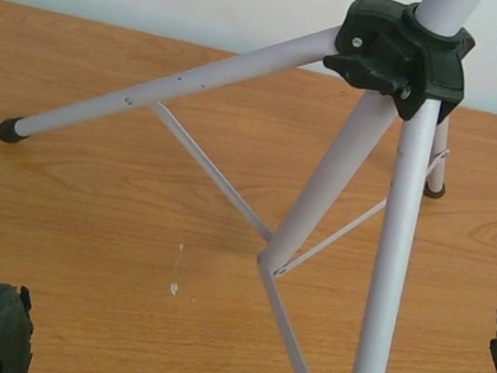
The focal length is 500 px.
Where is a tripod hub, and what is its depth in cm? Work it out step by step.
Pixel: (400, 56)
Edge pixels: (341, 25), (463, 90)
Apparent size = √((463 − 341)² + (90 − 25)²) = 138 px
Actual size ≈ 5.6 cm
Depth = focal length × actual size ÷ apparent size = 500 × 5.6 ÷ 138 = 20.3 cm
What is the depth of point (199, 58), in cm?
53.6
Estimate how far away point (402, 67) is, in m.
0.194
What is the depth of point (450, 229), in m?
0.484
